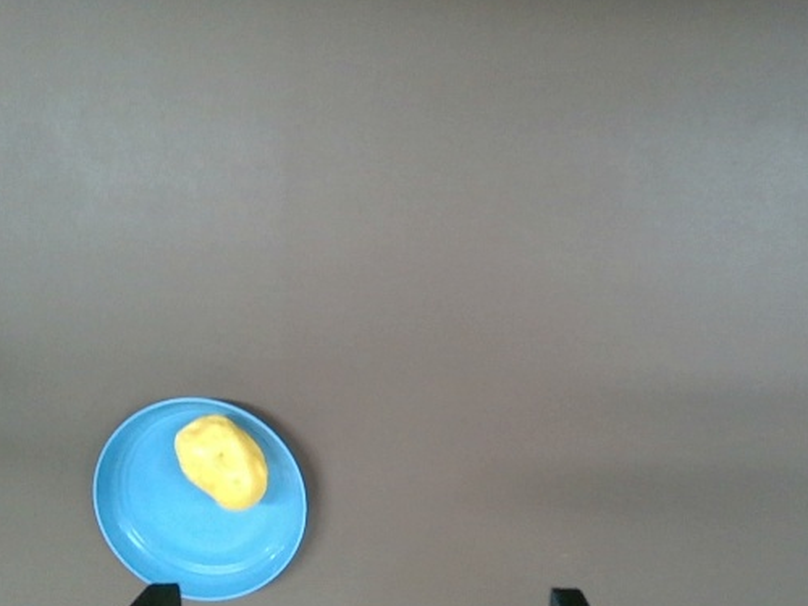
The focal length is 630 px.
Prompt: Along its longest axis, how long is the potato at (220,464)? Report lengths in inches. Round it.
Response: About 4 in.

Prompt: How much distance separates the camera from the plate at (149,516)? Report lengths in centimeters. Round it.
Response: About 59 cm.

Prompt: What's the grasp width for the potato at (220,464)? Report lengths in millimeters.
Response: About 62 mm.

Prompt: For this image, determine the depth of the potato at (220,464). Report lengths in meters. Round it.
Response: About 0.53 m.

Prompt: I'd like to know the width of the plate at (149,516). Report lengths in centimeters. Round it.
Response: About 20 cm.

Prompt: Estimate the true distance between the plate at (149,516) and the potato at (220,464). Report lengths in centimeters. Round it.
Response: About 12 cm.

